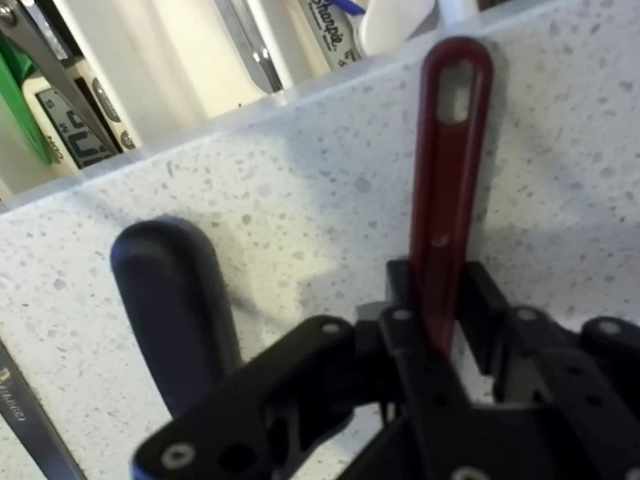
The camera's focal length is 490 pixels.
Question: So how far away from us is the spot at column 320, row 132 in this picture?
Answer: approximately 150 mm

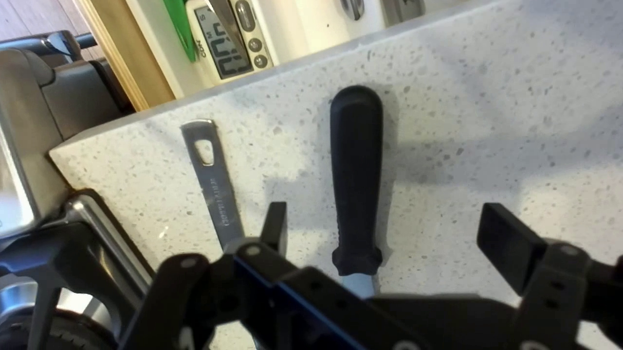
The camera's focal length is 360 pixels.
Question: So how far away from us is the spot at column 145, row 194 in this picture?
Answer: approximately 241 mm

